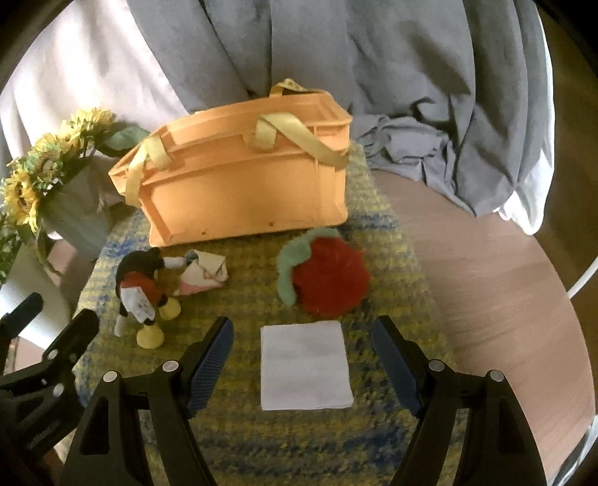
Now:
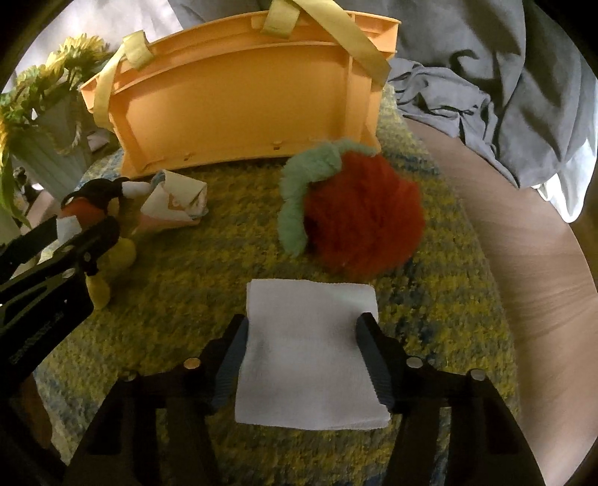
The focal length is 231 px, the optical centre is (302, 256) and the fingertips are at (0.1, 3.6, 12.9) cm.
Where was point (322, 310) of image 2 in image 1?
[308, 339]
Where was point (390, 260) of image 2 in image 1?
[347, 305]
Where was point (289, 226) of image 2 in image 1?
[284, 289]
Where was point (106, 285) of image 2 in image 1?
[161, 331]
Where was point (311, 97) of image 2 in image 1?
[292, 186]
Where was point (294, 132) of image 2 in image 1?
[283, 213]
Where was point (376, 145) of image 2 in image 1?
[344, 214]
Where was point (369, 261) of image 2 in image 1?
[333, 308]
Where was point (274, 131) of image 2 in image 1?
[268, 213]
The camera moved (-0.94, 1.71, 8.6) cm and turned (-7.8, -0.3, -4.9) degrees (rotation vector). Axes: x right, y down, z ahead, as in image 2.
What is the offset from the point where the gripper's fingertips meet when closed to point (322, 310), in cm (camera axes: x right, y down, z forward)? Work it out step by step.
Match in image 1: (308, 339)
Lens distortion: small
Corrected for the turn = (308, 339) rotated by (7.8, 0.3, 4.9) degrees = (303, 305)
Disparity in x = 303 - 322 = -19 px
Pixels from centre = 303 - 302 = 1 px
Depth = (focal length · move right - pixels from centre · move ahead) / disparity = (231 · (-0.94) - 1 · 8.6) / (-19) = (-217.14 - 8.6) / (-19) = -225.74 / (-19) = 11.9 cm
Right of the camera = (x - centre x) · depth / focal length = (322 - 302) · 11.9 / 231 = 1.0 cm
Down from the camera = (y - centre y) · depth / focal length = (310 - 256) · 11.9 / 231 = 2.8 cm
Offset = (right, down, depth) - fingertips = (1.0, 2.8, 11.9) - (0.1, 3.6, 12.9) = (0.9, -0.8, -1.0) cm
Between the fingers? maybe
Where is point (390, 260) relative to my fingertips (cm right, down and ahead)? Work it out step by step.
Match in image 1: (347, 305)
Lens distortion: small
Corrected for the turn = (347, 305) rotated by (7.8, 0.3, 4.9) degrees = (344, 277)
Disparity in x = 344 - 390 = -46 px
Pixels from centre = 344 - 302 = 42 px
Depth = (focal length · move right - pixels from centre · move ahead) / disparity = (231 · (-0.94) - 42 · 8.6) / (-46) = (-217.14 - 361.2) / (-46) = -578.34 / (-46) = 12.6 cm
Right of the camera ≈ 5.1 cm
Down from the camera ≈ 0.2 cm
Offset = (right, down, depth) - fingertips = (5.1, 0.2, 12.6) - (0.1, 3.6, 12.9) = (5.0, -3.4, -0.3) cm
Between the fingers? no
